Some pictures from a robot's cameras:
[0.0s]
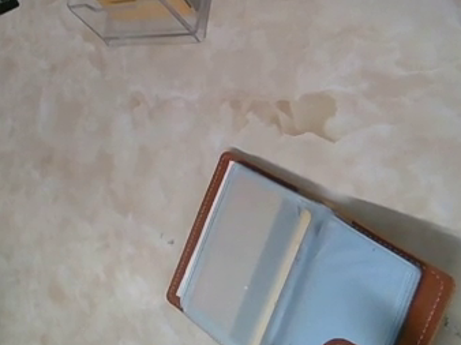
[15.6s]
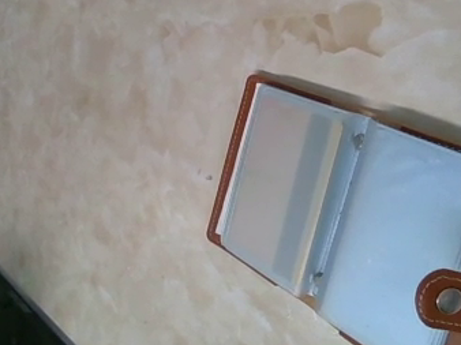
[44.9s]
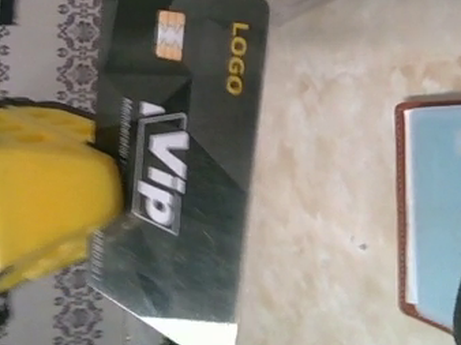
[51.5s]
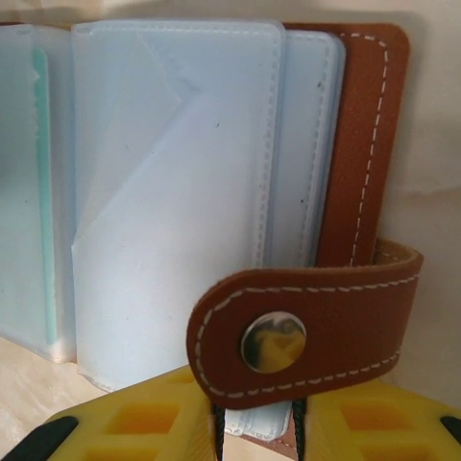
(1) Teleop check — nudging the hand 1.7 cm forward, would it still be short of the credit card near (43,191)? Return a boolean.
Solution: true
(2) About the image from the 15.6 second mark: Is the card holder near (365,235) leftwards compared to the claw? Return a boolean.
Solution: false
